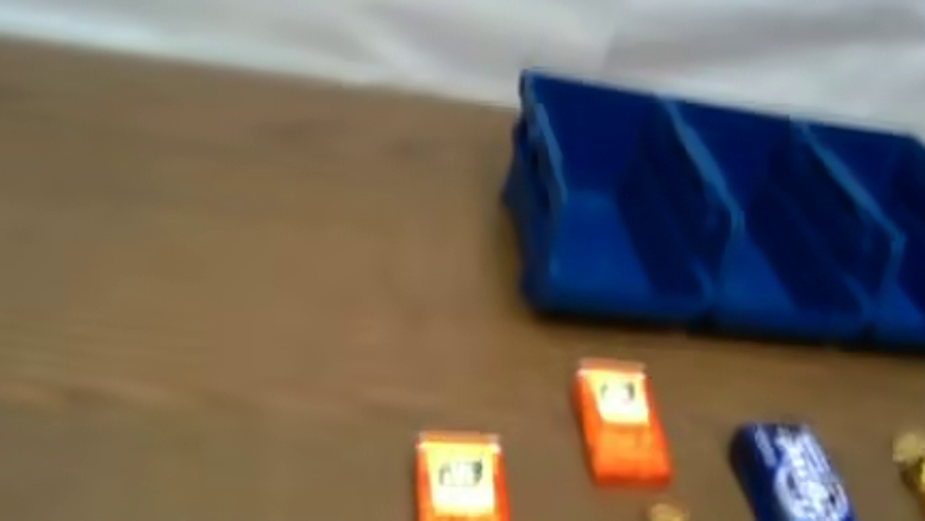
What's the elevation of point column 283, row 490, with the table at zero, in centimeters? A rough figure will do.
0 centimetres

